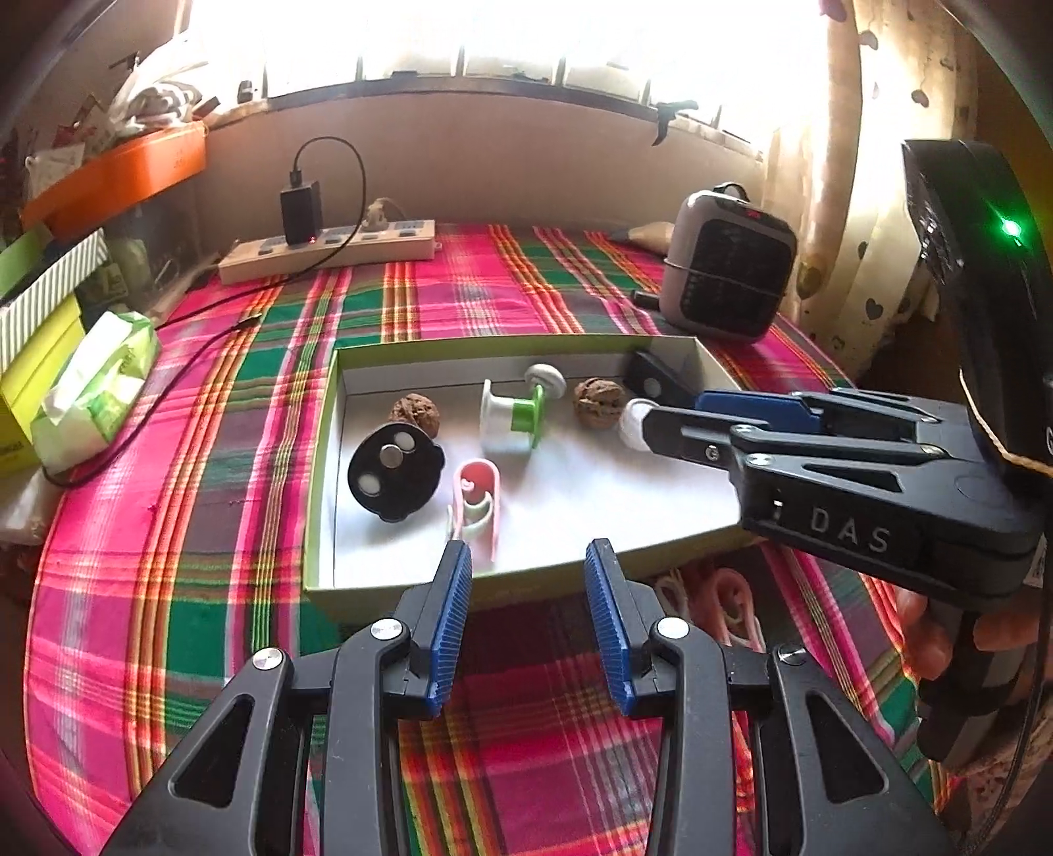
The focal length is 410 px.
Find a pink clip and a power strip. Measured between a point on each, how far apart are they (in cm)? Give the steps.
Pink clip: pixel (477, 479), depth ≈ 18.4 cm
Power strip: pixel (407, 239), depth ≈ 36.6 cm
Gap across the image ≈ 24.9 cm
Depth gap = 36.6 - 18.4 = 18.2 cm
Straight-line distance = sqrt(gap across the image^2 + depth gap^2) = sqrt(24.9^2 + 18.2^2) = 30.8 cm
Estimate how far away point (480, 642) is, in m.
0.147
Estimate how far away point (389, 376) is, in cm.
22.8
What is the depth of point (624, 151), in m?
0.469
